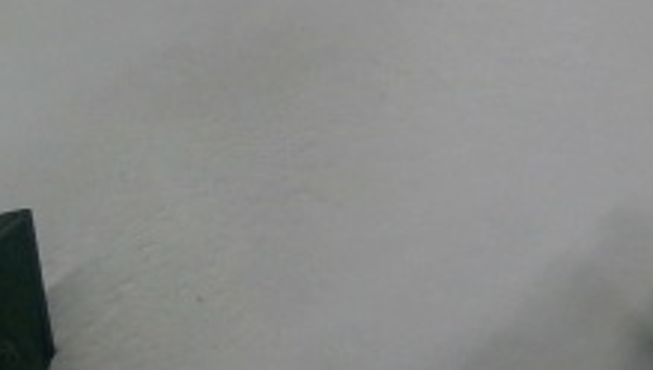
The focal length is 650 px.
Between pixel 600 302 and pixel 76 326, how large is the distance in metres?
0.08

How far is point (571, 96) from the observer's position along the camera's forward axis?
0.393 ft

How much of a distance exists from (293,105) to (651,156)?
2.48 inches

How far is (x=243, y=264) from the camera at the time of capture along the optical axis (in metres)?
0.10

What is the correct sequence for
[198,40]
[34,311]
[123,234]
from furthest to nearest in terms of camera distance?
[198,40], [123,234], [34,311]

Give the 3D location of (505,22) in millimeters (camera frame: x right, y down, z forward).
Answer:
(34, -31, 128)

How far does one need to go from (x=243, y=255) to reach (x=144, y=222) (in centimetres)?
1.7

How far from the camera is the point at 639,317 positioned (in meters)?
0.10

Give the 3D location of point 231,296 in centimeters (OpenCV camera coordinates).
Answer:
(-1.5, 1.7, 9.8)

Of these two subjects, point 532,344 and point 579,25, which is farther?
point 579,25

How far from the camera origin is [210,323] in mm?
95

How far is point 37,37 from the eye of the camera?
121 mm

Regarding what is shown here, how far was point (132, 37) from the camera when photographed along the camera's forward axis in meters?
0.12

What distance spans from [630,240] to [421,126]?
39 mm

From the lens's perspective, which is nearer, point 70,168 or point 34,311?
point 34,311

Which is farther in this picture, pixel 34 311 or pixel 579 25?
pixel 579 25

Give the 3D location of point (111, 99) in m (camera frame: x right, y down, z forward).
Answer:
(-0.038, -0.015, 0.115)

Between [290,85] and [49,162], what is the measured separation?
43 mm

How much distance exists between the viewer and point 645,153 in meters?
0.11

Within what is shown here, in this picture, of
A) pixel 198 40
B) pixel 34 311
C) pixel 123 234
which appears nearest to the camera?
pixel 34 311

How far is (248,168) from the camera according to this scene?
0.11 m

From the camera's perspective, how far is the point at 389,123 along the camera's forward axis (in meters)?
0.12

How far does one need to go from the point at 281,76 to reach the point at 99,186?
0.04 m
